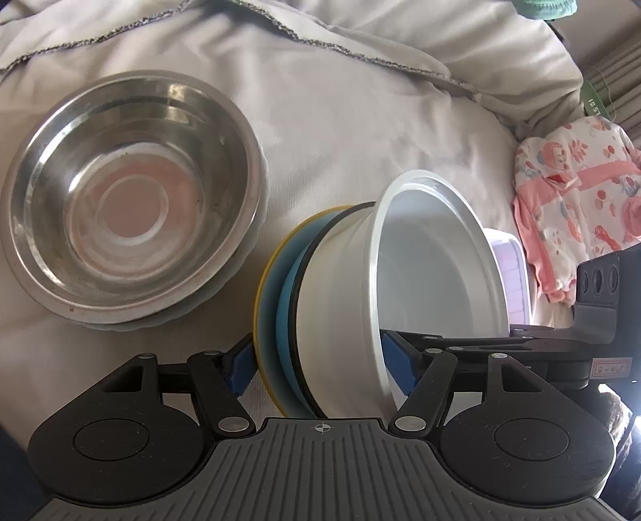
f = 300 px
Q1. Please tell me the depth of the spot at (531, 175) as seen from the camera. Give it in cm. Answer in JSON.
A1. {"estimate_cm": 42.2}

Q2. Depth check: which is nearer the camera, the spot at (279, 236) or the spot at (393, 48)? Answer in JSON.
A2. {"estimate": "spot at (279, 236)"}

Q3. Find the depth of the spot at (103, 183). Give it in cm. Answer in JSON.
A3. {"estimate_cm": 17.1}

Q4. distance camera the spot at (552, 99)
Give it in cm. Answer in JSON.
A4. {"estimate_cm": 46.8}

